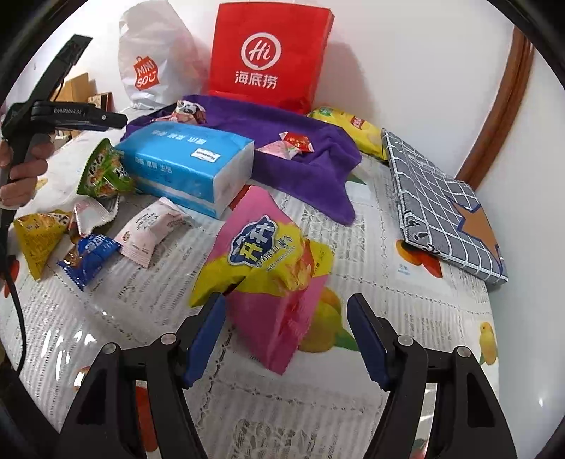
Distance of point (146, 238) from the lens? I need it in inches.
About 6.2 inches
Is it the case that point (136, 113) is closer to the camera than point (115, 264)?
No
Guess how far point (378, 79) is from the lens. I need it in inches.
About 14.6 inches
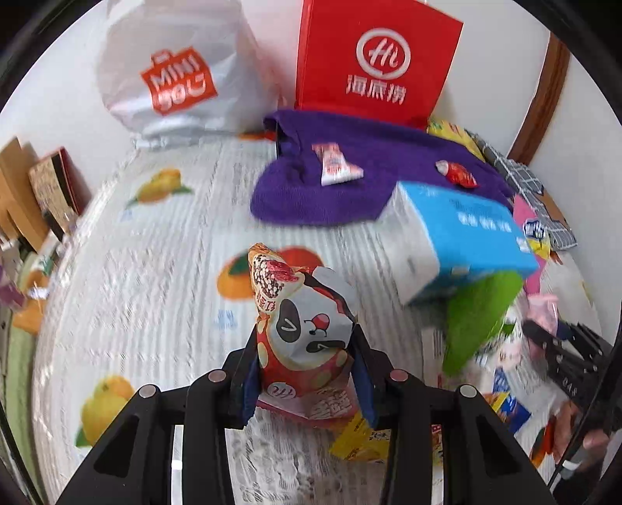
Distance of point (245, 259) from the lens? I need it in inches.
About 7.2 inches
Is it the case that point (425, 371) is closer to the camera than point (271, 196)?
Yes
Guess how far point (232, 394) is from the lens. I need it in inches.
About 2.7 inches
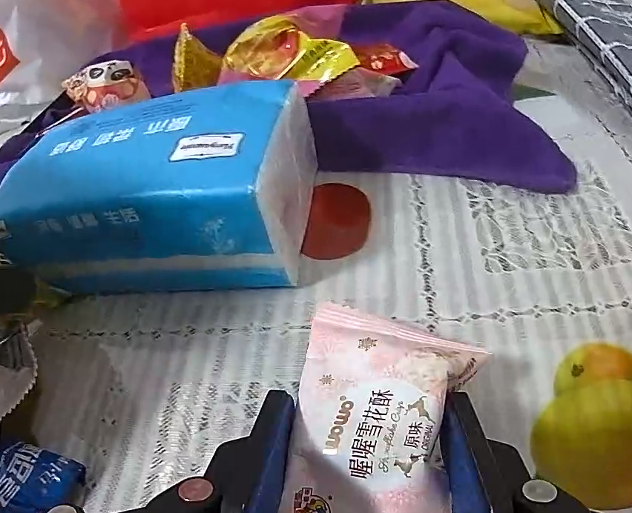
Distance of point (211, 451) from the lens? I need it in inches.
About 5.4 inches
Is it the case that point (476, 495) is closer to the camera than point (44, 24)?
Yes
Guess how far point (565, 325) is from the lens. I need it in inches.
About 5.8 inches
